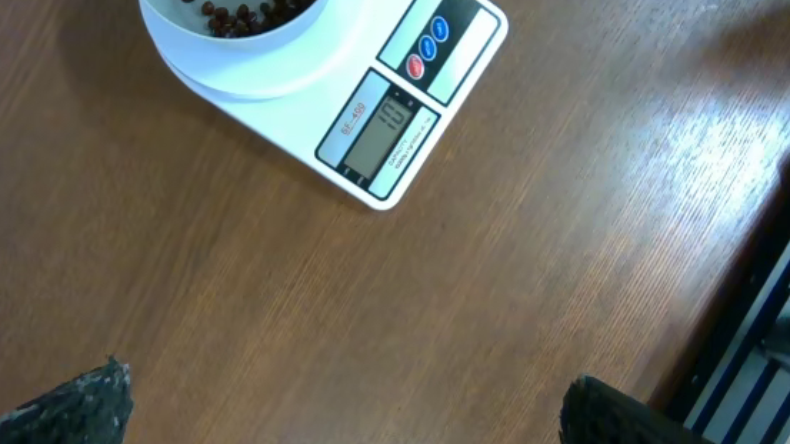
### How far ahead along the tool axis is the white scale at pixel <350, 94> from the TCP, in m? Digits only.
0.233

